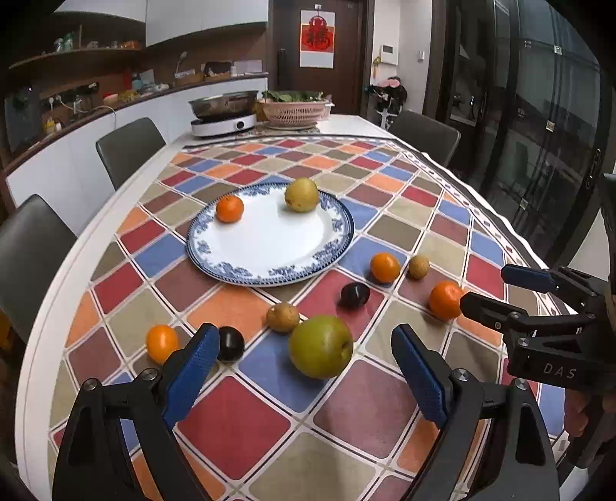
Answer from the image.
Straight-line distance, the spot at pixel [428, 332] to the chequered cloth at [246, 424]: 18.0 cm.
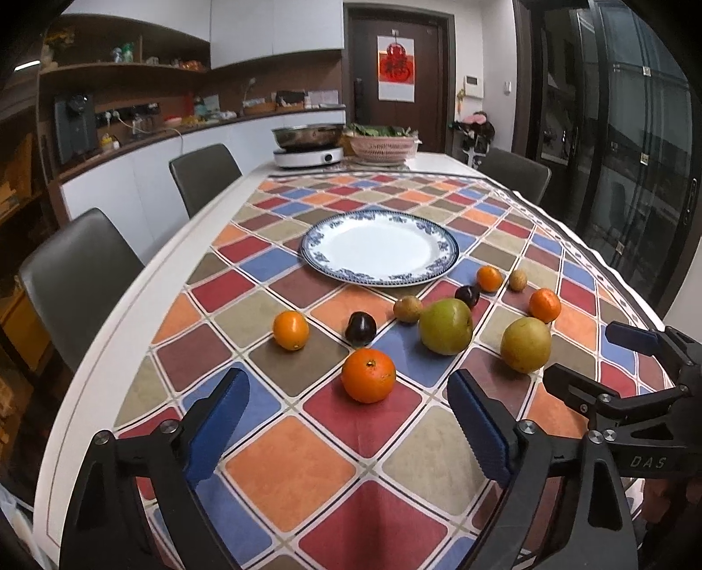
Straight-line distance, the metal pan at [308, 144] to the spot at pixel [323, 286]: 67.5 cm.
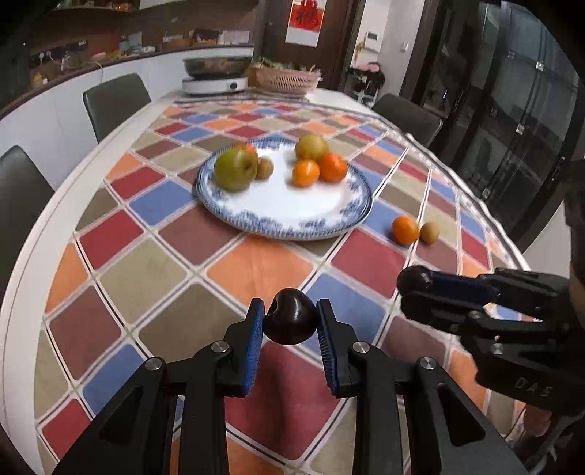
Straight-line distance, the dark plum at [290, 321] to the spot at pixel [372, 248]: 14.7 cm.
